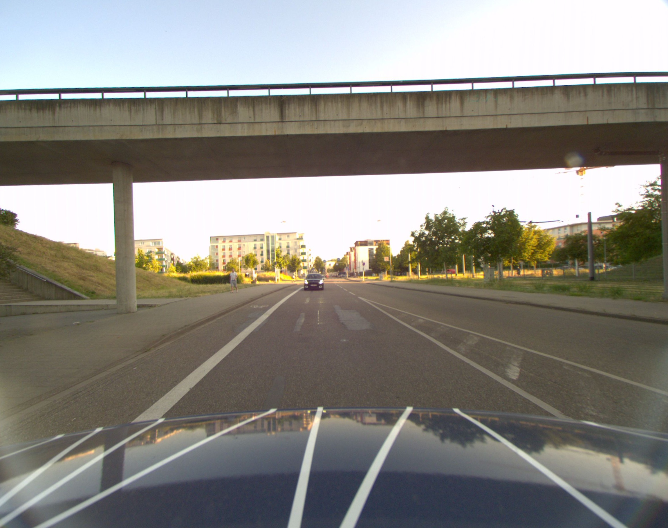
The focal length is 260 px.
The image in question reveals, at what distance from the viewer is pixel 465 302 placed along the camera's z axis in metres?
13.7

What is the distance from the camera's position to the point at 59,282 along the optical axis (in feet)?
47.3

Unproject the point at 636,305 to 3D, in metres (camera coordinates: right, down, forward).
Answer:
(11.41, 1.61, 10.55)

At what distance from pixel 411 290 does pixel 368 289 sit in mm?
3699

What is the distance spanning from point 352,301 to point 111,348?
10.7m

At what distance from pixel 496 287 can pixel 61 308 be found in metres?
24.6

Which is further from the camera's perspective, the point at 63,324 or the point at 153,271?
the point at 153,271

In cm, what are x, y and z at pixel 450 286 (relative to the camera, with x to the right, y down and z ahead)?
(985, 194, 2287)

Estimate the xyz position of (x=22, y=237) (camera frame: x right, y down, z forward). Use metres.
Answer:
(-22.86, -1.97, 18.33)

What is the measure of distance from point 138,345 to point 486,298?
1538 centimetres

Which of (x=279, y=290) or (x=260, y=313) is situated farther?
(x=279, y=290)

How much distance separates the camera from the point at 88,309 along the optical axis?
1070cm

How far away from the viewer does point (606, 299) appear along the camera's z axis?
1219 centimetres

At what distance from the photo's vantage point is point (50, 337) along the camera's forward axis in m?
6.32

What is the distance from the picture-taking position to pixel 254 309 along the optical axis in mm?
11336

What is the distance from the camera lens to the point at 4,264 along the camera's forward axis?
8.18 meters

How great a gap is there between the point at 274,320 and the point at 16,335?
23.0ft

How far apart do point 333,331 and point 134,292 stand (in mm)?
7853

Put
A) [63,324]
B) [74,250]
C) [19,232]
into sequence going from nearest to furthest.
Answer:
[63,324]
[19,232]
[74,250]

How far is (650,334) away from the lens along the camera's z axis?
6.95m

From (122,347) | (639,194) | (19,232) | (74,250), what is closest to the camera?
(122,347)

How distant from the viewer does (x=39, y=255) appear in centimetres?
1693

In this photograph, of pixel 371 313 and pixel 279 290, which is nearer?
pixel 371 313
